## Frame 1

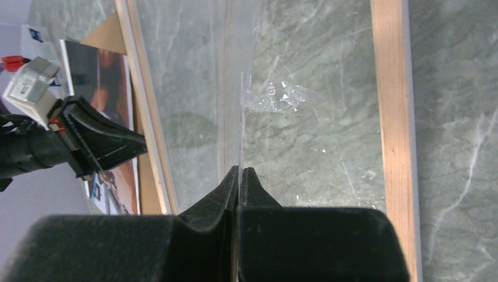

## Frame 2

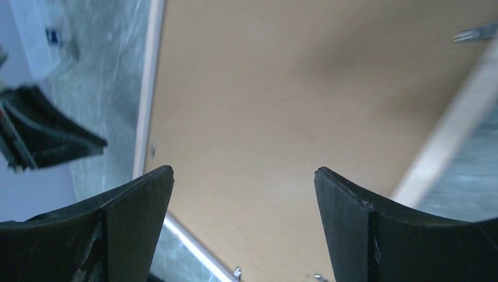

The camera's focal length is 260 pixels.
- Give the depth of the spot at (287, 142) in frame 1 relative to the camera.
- Looking through the camera, the spot at (287, 142) in frame 1 is about 23.8 cm away.
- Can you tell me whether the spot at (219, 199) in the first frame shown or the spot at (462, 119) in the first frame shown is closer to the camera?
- For the spot at (219, 199) in the first frame shown versus the spot at (462, 119) in the first frame shown, closer to the camera is the spot at (219, 199) in the first frame shown.
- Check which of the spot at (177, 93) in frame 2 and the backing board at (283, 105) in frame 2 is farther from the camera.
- Measured from the camera, the farther of the spot at (177, 93) in frame 2 and the backing board at (283, 105) in frame 2 is the spot at (177, 93) in frame 2.
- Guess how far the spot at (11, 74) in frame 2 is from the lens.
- From where the picture was taken, the spot at (11, 74) in frame 2 is about 56.1 cm away.
